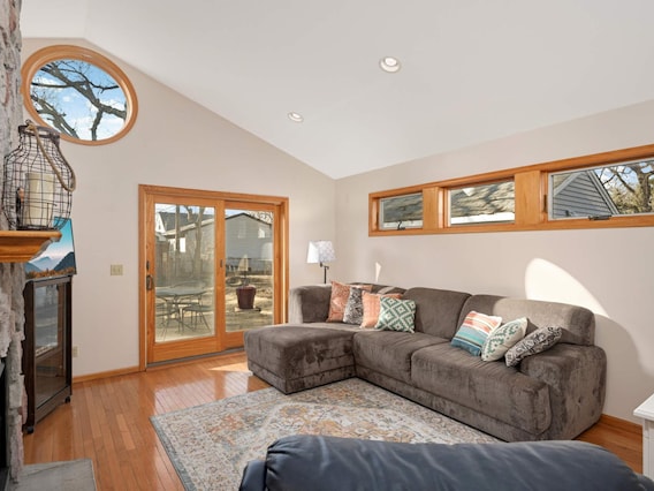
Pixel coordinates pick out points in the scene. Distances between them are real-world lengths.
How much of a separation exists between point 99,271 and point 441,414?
138 inches

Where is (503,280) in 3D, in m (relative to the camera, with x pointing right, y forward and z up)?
(1.67, 3.57, -0.33)

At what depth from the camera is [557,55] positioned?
2.54 meters

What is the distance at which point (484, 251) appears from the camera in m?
3.75

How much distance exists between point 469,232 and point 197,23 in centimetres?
312

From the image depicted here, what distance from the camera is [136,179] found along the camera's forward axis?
13.5 ft

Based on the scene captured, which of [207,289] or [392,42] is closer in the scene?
[392,42]

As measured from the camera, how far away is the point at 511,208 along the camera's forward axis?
3.61 meters

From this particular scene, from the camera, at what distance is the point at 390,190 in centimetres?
479

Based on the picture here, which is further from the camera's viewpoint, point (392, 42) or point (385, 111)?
point (385, 111)

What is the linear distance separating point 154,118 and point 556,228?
13.7 feet

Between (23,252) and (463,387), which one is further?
(463,387)

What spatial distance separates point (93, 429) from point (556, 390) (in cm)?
323

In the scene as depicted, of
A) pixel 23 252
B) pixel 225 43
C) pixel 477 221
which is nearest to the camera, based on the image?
pixel 23 252

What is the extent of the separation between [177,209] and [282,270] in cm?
158

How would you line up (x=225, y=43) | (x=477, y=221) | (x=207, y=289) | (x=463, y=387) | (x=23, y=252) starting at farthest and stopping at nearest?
(x=207, y=289) > (x=477, y=221) > (x=225, y=43) > (x=463, y=387) > (x=23, y=252)

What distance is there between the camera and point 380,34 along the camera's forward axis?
9.12 feet

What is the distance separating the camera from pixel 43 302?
3.03 metres

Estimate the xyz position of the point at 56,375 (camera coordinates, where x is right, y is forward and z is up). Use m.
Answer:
(-2.25, 3.21, -1.08)

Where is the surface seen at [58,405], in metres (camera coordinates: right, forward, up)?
(-2.23, 3.19, -1.32)

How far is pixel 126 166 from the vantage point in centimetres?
404

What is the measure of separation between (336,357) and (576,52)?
3.02 metres

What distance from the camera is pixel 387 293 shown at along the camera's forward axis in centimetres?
436
